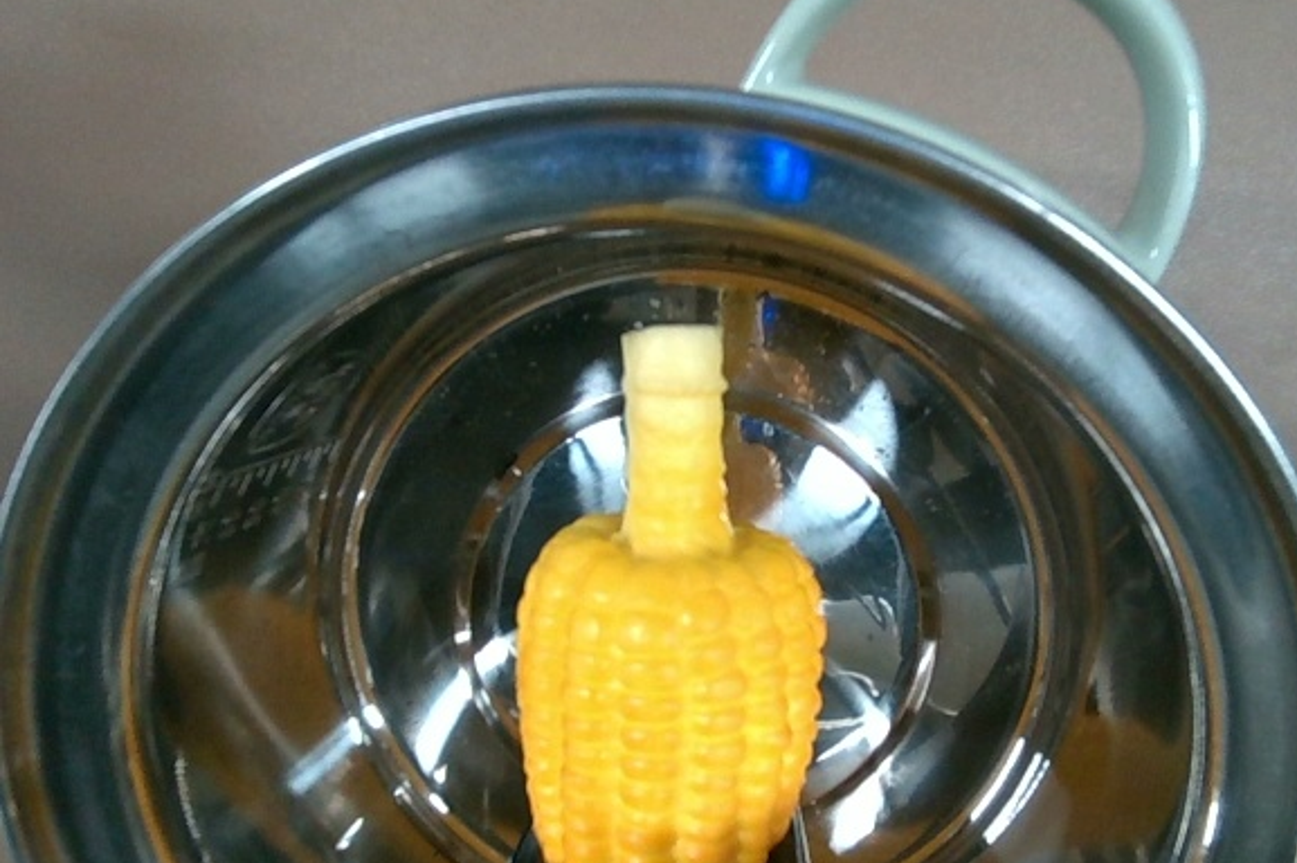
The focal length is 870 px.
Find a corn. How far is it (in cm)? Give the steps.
Location: (670, 625)
Opposite edges: (520, 692), (817, 692)
Size in the image = 817 − 520 = 297 px
True size ≈ 4.4 cm
Distance = focal length × true size / size in the image = 870 × 4.4 / 297 = 12.9 cm
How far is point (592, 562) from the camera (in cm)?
12.4
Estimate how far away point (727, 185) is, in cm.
12.5
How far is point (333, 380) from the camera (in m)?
0.174
